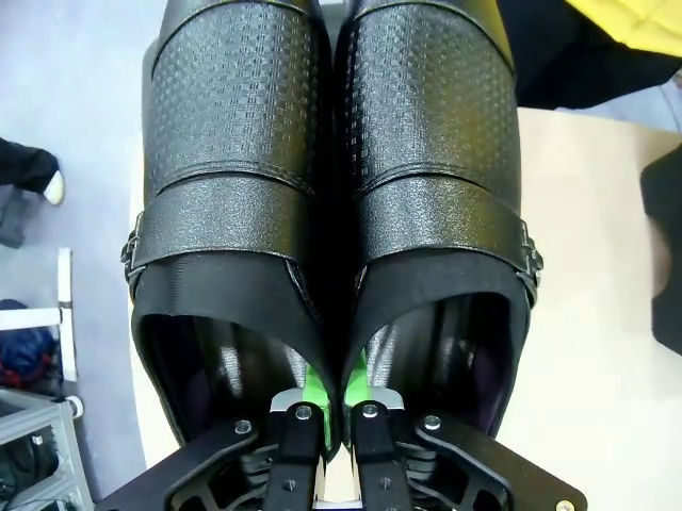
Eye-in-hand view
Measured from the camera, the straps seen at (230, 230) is 4.0 in away.
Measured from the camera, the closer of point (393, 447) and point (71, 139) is point (393, 447).
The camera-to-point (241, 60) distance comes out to 4.4 in.
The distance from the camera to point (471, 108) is 4.6 in.
